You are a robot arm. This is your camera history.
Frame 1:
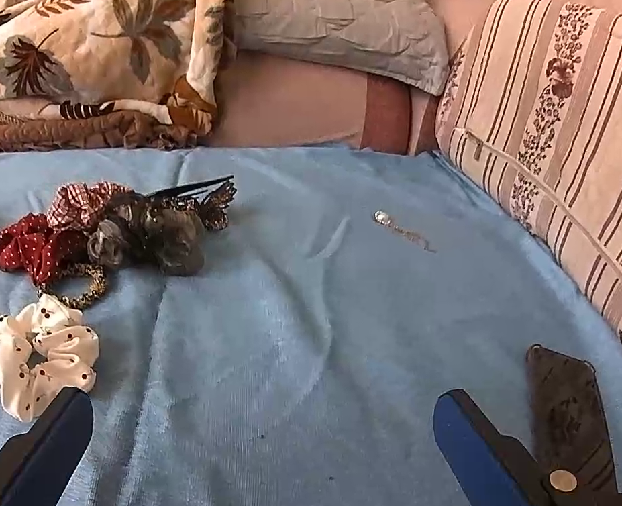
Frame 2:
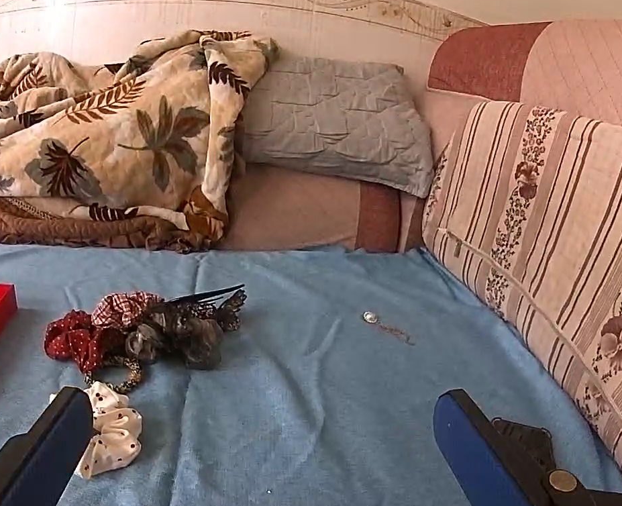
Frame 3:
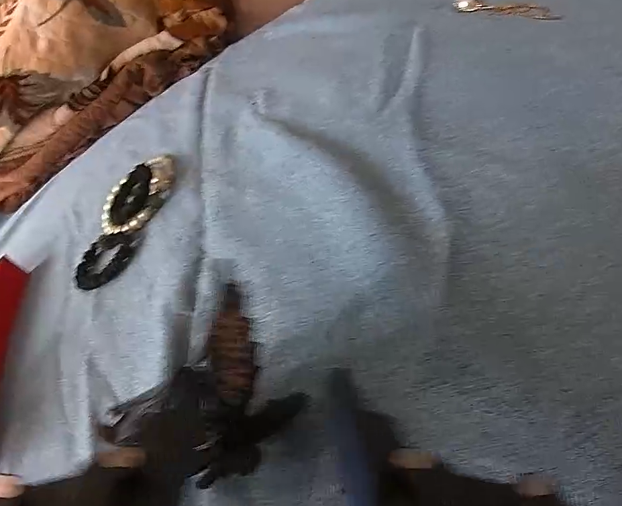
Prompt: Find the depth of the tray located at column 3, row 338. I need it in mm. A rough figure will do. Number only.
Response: 297

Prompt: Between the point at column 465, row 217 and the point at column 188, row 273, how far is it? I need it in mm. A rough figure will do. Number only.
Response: 155

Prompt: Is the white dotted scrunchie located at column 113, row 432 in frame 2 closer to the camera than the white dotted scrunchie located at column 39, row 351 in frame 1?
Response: no

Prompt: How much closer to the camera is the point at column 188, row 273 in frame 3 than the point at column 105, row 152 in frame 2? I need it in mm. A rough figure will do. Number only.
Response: 367

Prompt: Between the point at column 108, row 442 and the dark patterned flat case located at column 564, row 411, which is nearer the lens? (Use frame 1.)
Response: point at column 108, row 442

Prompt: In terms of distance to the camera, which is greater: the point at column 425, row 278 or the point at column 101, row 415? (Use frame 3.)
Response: point at column 101, row 415

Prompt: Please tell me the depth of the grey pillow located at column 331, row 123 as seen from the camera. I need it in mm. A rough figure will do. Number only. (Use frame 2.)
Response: 724

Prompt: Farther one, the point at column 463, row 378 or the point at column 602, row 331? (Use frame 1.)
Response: point at column 602, row 331

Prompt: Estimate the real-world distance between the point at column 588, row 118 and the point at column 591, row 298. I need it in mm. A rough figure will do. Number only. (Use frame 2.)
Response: 253

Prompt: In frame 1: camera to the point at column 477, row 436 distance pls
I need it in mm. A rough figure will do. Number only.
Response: 85

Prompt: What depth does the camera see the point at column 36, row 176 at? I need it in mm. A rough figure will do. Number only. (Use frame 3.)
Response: 520

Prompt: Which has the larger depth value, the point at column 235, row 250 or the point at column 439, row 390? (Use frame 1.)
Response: point at column 235, row 250

